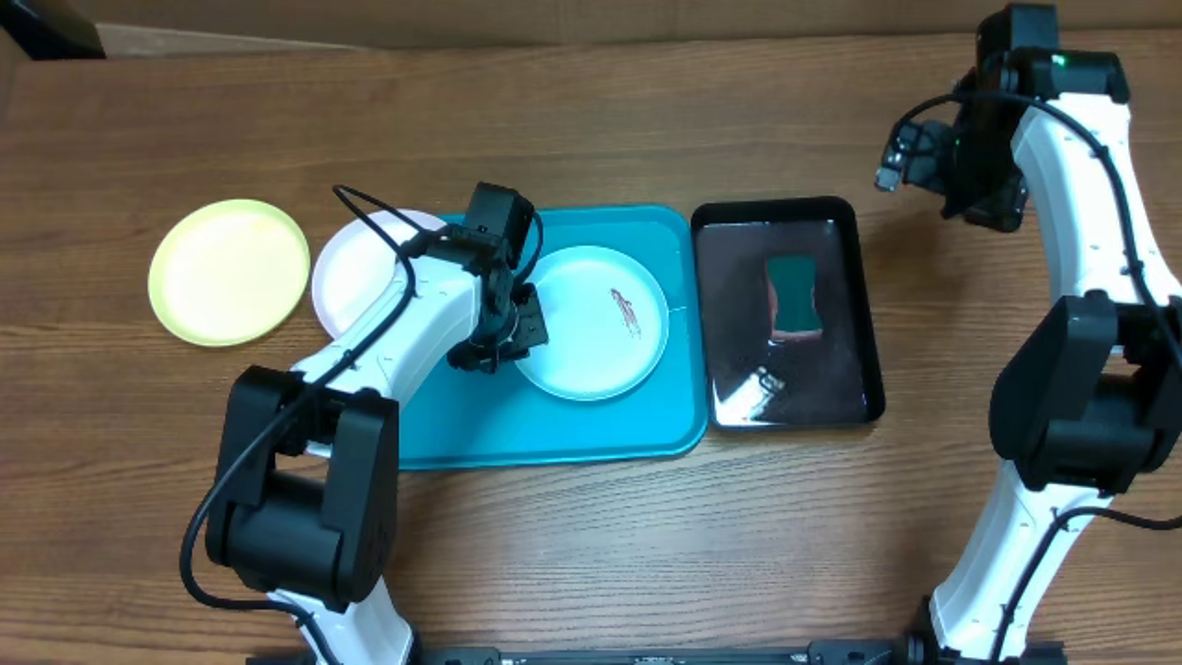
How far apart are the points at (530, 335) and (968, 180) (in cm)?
42.4
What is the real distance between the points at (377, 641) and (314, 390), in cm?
24.1
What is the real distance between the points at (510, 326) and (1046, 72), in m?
0.476
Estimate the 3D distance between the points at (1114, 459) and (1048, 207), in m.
0.172
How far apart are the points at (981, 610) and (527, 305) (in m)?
0.471
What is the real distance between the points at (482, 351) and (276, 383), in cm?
35.0
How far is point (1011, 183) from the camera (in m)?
0.782
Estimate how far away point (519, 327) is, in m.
0.827
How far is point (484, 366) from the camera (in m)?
0.837
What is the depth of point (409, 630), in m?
0.698
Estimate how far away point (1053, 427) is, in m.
0.523
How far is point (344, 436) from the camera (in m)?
0.464
